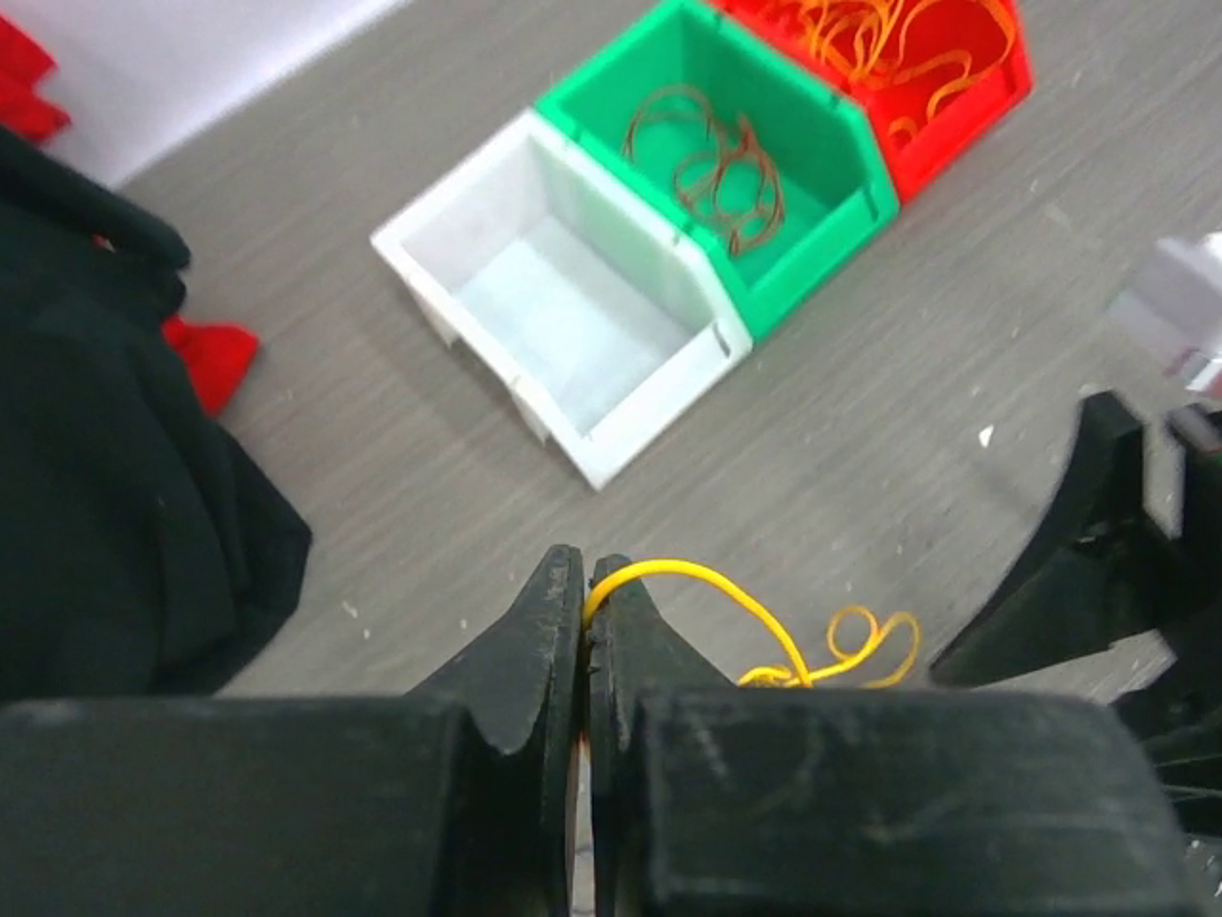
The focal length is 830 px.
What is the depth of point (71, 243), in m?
0.322
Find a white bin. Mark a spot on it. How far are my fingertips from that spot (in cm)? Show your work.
Where the fingertips would meet: pixel (581, 562), depth ≈ 14.9 cm
White bin: pixel (547, 268), depth ≈ 52.5 cm
Forward = object depth - fingertip depth = 52.5 - 14.9 = 37.6 cm
Right of the fingertips ≈ -2.8 cm
Down from the fingertips ≈ -14.2 cm
Straight-line distance = √(forward² + right² + down²) = √(37.6² + (-2.8)² + (-14.2)²) = 40.3 cm
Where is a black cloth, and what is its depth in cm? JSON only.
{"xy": [46, 543], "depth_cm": 36.8}
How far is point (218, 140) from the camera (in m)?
0.595
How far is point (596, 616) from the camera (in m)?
0.108
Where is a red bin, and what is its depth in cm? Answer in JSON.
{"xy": [930, 42], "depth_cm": 50.6}
